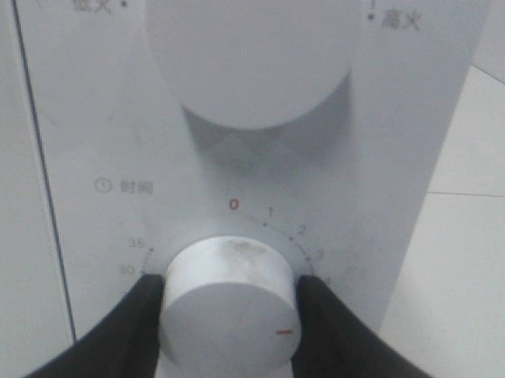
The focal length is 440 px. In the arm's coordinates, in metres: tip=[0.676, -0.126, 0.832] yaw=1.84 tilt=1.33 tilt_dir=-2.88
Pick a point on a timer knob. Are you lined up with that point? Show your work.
Timer knob: at (226, 319)
Where the gripper would land, going straight down: (228, 305)
Error right in the picture ≈ -0.001 m
Error up in the picture ≈ -0.012 m
Picture right, in the arm's axes = (cos(yaw), sin(yaw)) = (cos(1.84), sin(1.84)) = (-0.266, 0.964)
Picture up, in the arm's axes = (-sin(yaw), cos(yaw)) = (-0.964, -0.266)
Move = error right · picture right + error up · picture up = -0.001 · (-0.266, 0.964) + (-0.012) · (-0.964, -0.266) = (0.012, 0.002) m
Goal = tip + move = (0.676, -0.126) + (0.012, 0.002) = (0.688, -0.124) m
Distance to move = √(0.012² + 0.002²) = 0.012 m
Lined up (within 0.02 m)? 0.012 < 0.02, so yes
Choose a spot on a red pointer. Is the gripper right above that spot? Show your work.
Red pointer: at (282, 332)
Where the gripper would land, going straight down: (228, 305)
Error right in the picture ≈ 0.013 m
Error up in the picture ≈ -0.013 m
Picture right, in the arm's axes = (cos(yaw), sin(yaw)) = (cos(1.84), sin(1.84)) = (-0.266, 0.964)
Picture up, in the arm's axes = (-sin(yaw), cos(yaw)) = (-0.964, -0.266)
Move = error right · picture right + error up · picture up = 0.013 · (-0.266, 0.964) + (-0.013) · (-0.964, -0.266) = (0.009, 0.016) m
Goal = tip + move = (0.676, -0.126) + (0.009, 0.016) = (0.685, -0.110) m
Distance to move = √(0.009² + 0.016²) = 0.018 m
Lined up (within 0.02 m)? 0.018 < 0.02, so yes
